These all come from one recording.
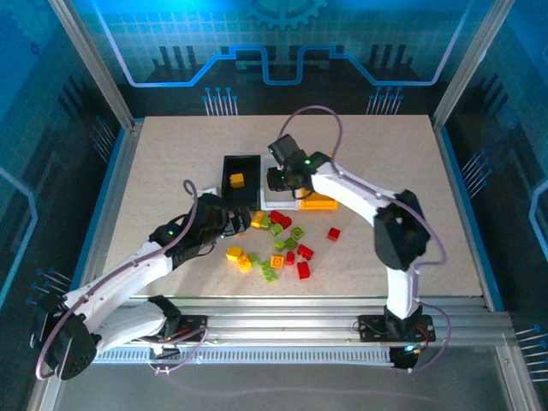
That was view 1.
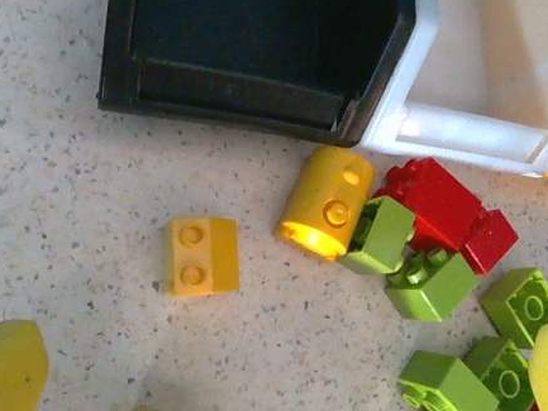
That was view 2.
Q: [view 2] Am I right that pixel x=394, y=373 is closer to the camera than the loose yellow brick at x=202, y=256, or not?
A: no
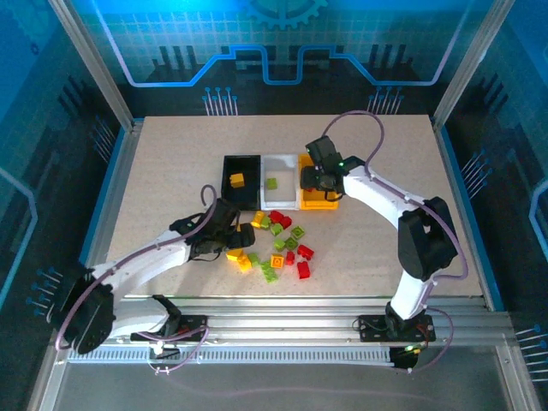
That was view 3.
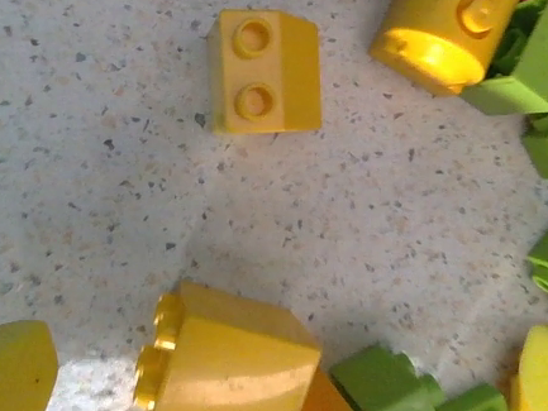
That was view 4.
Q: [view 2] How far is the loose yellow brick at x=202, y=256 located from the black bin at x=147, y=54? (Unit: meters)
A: approximately 0.083 m
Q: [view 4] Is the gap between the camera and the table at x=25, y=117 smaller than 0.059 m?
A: no
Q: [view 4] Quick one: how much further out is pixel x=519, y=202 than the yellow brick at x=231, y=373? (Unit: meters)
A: approximately 0.053 m
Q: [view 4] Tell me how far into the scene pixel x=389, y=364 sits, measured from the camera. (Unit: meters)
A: approximately 0.164 m
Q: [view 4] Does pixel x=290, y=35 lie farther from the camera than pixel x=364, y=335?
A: no
